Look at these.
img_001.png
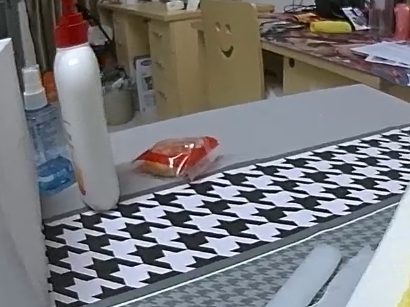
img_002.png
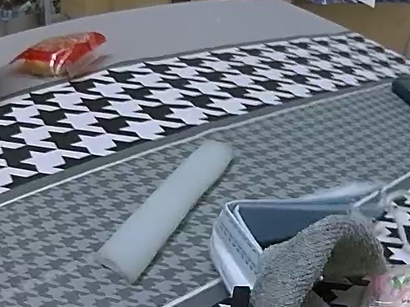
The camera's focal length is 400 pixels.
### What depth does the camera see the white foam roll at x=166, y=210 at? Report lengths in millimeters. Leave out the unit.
198

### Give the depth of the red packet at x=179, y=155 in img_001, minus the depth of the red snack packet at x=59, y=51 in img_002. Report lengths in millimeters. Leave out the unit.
85

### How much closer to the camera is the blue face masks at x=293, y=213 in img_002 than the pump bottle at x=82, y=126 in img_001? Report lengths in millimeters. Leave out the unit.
127

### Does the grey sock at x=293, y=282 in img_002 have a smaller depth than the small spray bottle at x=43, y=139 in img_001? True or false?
True.

